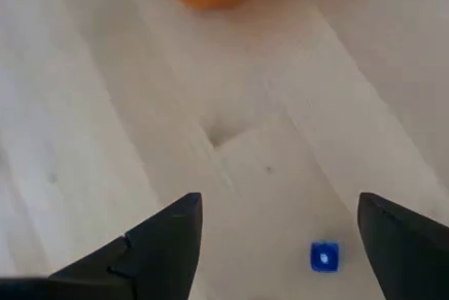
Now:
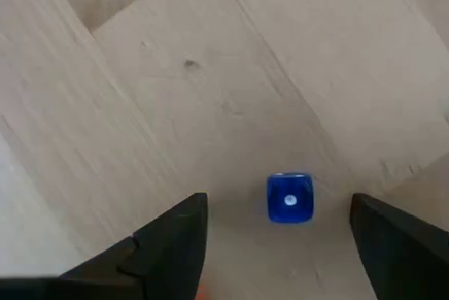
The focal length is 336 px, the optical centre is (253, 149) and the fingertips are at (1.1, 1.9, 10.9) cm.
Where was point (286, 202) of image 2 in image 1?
[321, 258]
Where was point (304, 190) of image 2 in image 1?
[332, 251]
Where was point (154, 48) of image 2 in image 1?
[249, 159]
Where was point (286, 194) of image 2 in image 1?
[321, 253]
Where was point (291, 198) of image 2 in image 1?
[324, 256]
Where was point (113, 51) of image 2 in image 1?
[226, 160]
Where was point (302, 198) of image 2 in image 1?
[331, 256]
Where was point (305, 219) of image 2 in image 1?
[333, 269]
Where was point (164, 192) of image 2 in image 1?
[241, 250]
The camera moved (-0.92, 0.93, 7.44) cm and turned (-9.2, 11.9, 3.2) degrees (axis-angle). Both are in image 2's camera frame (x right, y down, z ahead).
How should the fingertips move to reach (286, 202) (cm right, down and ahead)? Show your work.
Match in image 1: (321, 258)
Lens distortion: small
With the camera's turn undone = (321, 258) rotated by (9.2, -11.9, -3.2) degrees = (253, 197)
Shift in x = 253 − 286 = -33 px
Pixels from centre = 253 − 253 = 0 px
Depth = (focal length × move right − pixels from centre × move ahead) / shift = (336 × (-0.92) − 0 × 7.44) / (-33) = (-309.12 − 0) / (-33) = -309.12 / (-33) = 9.4 cm
Right of the camera = (x − centre x) × depth / focal length = (286 − 253) × 9.4 / 336 = 0.9 cm
Down from the camera = (y − centre y) × depth / focal length = (202 − 149) × 9.4 / 336 = 1.5 cm
Offset = (right, down, depth) − fingertips = (0.9, 1.5, 9.4) − (1.1, 1.9, 10.9) = (-0.2, -0.4, -1.5) cm
Between the fingers? yes
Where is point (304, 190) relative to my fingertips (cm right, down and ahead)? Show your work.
Match in image 1: (332, 251)
Lens distortion: small
With the camera's turn undone = (332, 251) rotated by (9.2, -11.9, -3.2) degrees = (263, 190)
Shift in x = 263 − 304 = -41 px
Pixels from centre = 263 − 253 = 10 px
Depth = (focal length × move right − pixels from centre × move ahead) / shift = (336 × (-0.92) − 10 × 7.44) / (-41) = (-309.12 − 74.4) / (-41) = -383.52 / (-41) = 9.4 cm
Right of the camera = (x − centre x) × depth / focal length = (304 − 253) × 9.4 / 336 = 1.4 cm
Down from the camera = (y − centre y) × depth / focal length = (190 − 149) × 9.4 / 336 = 1.1 cm
Offset = (right, down, depth) − fingertips = (1.4, 1.1, 9.4) − (1.1, 1.9, 10.9) = (0.3, -0.8, -1.5) cm
Between the fingers? maybe
